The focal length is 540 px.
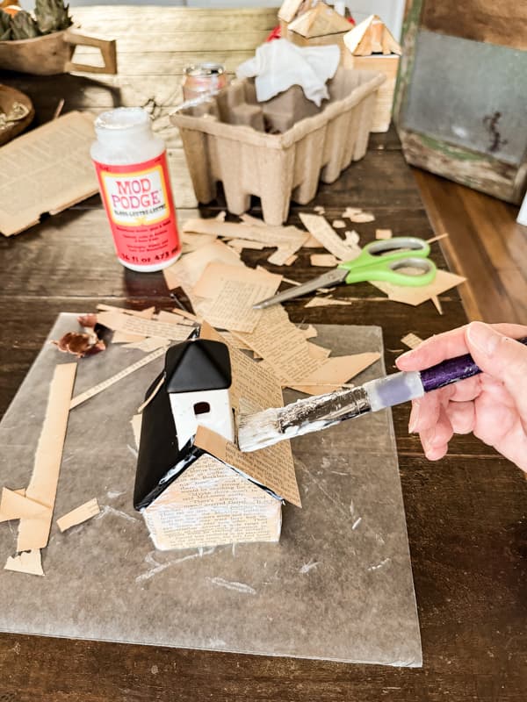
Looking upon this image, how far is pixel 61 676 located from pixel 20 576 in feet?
0.29

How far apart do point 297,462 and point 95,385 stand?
234mm

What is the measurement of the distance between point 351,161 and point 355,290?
38 cm

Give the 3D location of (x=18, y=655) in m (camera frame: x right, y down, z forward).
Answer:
(-0.17, 0.21, 0.38)

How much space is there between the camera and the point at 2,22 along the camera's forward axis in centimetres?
125

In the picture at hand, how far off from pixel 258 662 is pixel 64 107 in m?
1.17

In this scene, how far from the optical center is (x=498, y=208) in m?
1.23

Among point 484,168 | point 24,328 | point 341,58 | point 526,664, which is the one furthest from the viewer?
point 484,168

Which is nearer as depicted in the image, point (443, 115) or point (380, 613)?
point (380, 613)

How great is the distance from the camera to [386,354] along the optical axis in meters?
0.60

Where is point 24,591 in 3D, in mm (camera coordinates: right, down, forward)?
(-180, 182, 410)

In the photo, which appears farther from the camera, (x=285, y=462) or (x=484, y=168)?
(x=484, y=168)

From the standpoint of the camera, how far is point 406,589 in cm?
40

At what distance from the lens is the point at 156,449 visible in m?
0.39

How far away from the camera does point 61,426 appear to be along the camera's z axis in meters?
0.53

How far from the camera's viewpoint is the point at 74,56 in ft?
4.81

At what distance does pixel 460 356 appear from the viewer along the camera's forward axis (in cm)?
39

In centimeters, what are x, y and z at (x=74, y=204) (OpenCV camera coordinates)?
(-31, -24, 88)

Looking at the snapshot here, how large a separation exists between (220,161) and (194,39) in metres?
0.95

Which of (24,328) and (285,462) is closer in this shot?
(285,462)

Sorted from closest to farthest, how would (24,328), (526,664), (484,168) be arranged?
1. (526,664)
2. (24,328)
3. (484,168)

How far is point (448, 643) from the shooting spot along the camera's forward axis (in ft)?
1.23

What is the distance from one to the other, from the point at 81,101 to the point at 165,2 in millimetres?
1671
